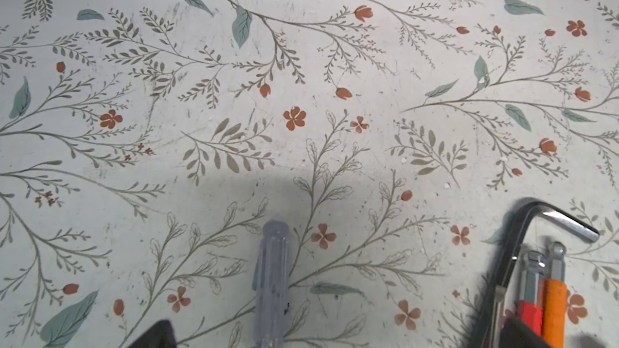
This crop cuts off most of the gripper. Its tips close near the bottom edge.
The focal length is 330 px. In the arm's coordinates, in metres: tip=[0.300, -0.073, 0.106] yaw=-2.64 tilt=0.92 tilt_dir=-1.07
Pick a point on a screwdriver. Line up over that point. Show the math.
Screwdriver: pixel (269, 281)
Spot straight below the gripper: (334, 333)
Error right in the picture ≈ -0.035 m
Error up in the picture ≈ 0.024 m
Picture right, in the arm's axes = (cos(yaw), sin(yaw)) = (cos(-2.64), sin(-2.64)) = (-0.877, -0.481)
Picture up, in the arm's axes = (-sin(yaw), cos(yaw)) = (0.481, -0.877)
Move = error right * picture right + error up * picture up = -0.035 * (-0.877, -0.481) + 0.024 * (0.481, -0.877) = (0.042, -0.004) m
Goal = tip + move = (0.300, -0.073) + (0.042, -0.004) = (0.342, -0.077) m
Length of the move = sqrt(0.042^2 + (-0.004)^2) = 0.042 m
Lined up already (within 0.02 m)? 0.042 >= 0.02, so no
